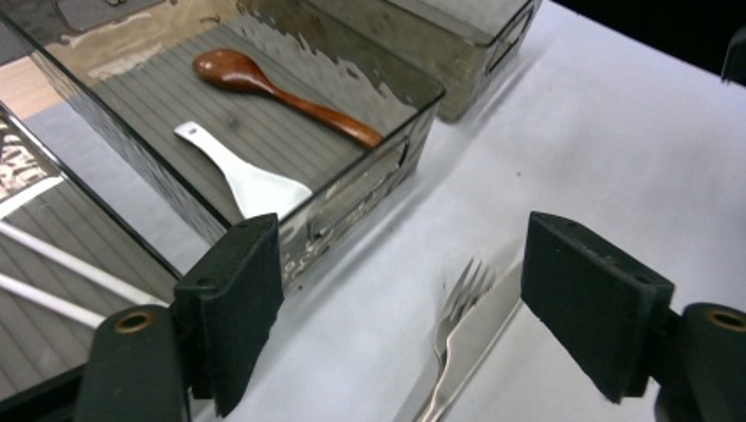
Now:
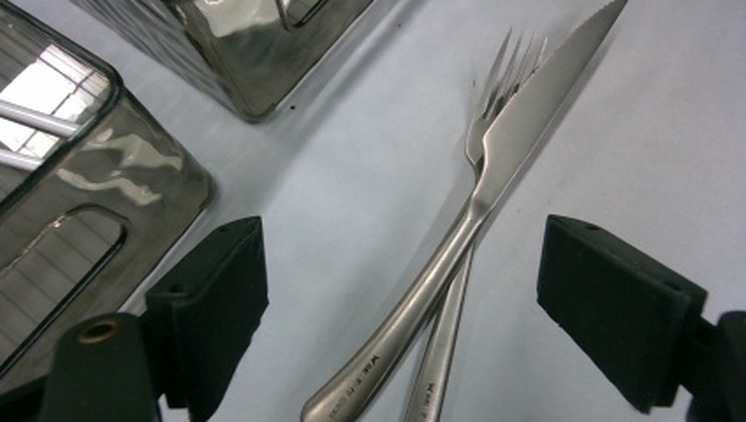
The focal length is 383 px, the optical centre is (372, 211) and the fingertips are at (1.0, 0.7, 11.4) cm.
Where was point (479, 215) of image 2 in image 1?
[440, 405]
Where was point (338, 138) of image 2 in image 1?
[333, 319]
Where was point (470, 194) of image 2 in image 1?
[434, 386]
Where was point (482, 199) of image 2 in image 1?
[443, 392]
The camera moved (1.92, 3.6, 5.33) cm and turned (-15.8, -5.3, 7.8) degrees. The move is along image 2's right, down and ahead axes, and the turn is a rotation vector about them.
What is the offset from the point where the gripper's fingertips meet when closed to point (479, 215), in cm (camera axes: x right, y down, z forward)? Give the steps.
Match in image 1: (440, 405)
Lens distortion: small
Corrected for the turn = (440, 405) rotated by (15.8, 5.3, -7.8) degrees = (487, 277)
Disparity in y = 277 - 215 = 62 px
Pixels from centre = 277 - 211 = 66 px
Depth = (focal length * move down - pixels from centre * move ahead) / disparity = (383 * 3.6 - 66 * 5.33) / 62 = (1378.8 - 351.78) / 62 = 1027.02 / 62 = 16.6 cm
Right of the camera = (x - centre x) * depth / focal length = (479 - 372) * 16.6 / 383 = 4.6 cm
Down from the camera = (y - centre y) * depth / focal length = (215 - 211) * 16.6 / 383 = 0.2 cm
Offset = (right, down, depth) - fingertips = (4.6, 0.2, 16.6) - (1.0, 0.7, 11.4) = (3.6, -0.5, 5.2) cm
Would closing now pinch that exact spot? no
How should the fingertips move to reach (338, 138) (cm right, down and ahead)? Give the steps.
Match in image 1: (333, 319)
Lens distortion: small
Corrected for the turn = (333, 319) rotated by (15.8, 5.3, -7.8) degrees = (377, 212)
Disparity in y = 212 - 138 = 74 px
Pixels from centre = 212 - 211 = 1 px
Depth = (focal length * move down - pixels from centre * move ahead) / disparity = (383 * 3.6 - 1 * 5.33) / 74 = (1378.8 - 5.33) / 74 = 1373.47 / 74 = 18.6 cm
Right of the camera = (x - centre x) * depth / focal length = (338 - 372) * 18.6 / 383 = -1.7 cm
Down from the camera = (y - centre y) * depth / focal length = (138 - 211) * 18.6 / 383 = -3.5 cm
Offset = (right, down, depth) - fingertips = (-1.7, -3.5, 18.6) - (1.0, 0.7, 11.4) = (-2.7, -4.2, 7.2) cm
Would closing now pinch that exact spot? no
